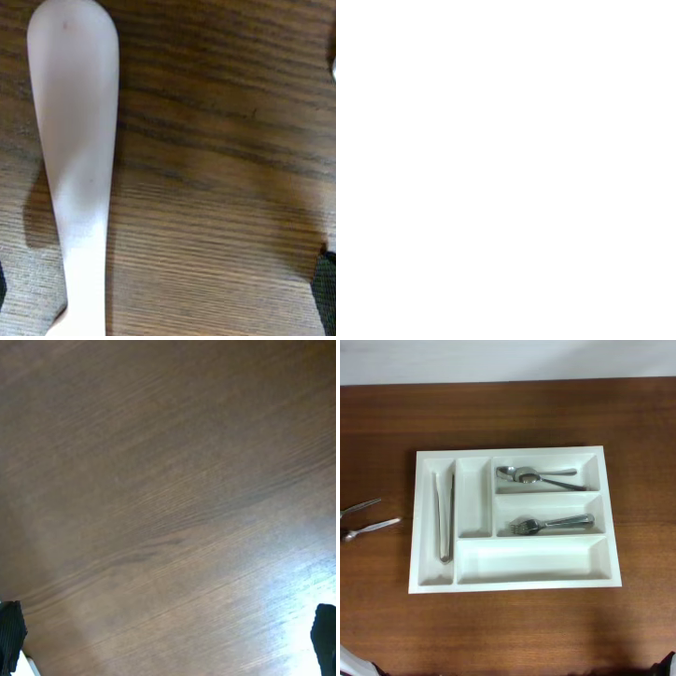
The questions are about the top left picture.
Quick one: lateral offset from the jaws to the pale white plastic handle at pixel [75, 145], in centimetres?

Left: 2.1 cm

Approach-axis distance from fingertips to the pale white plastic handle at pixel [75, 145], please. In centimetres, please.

0.6 cm

